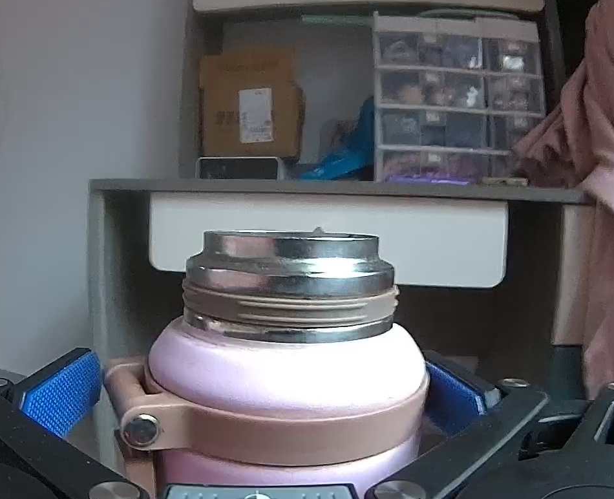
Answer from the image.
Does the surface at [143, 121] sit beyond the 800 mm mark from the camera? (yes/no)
yes
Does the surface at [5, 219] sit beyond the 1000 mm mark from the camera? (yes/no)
yes
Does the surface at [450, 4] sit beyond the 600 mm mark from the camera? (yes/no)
yes
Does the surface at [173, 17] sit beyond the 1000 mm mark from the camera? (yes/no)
yes
